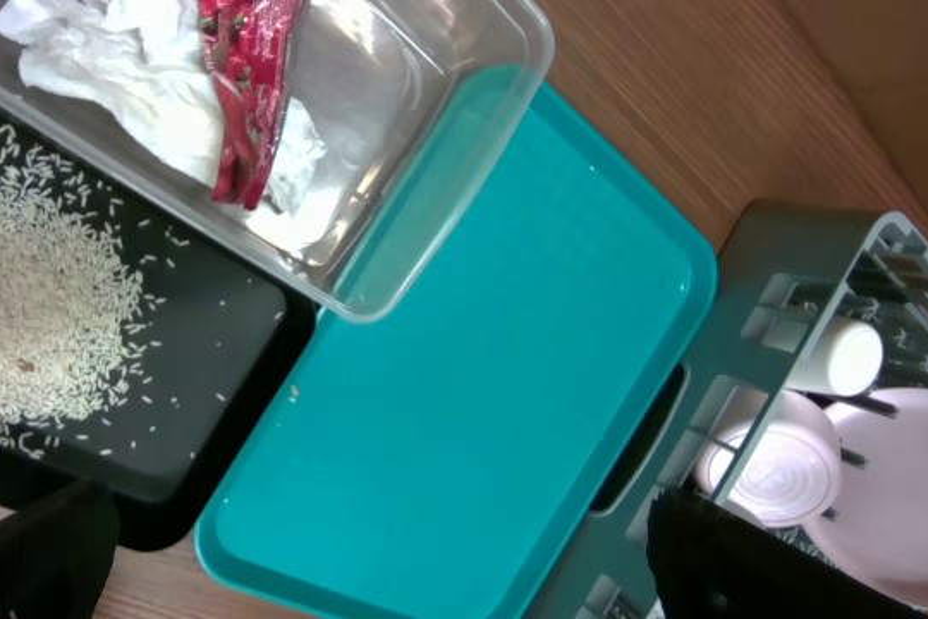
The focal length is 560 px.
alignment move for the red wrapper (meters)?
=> left 0.070; up 0.078
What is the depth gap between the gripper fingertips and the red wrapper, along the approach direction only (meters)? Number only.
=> 0.248
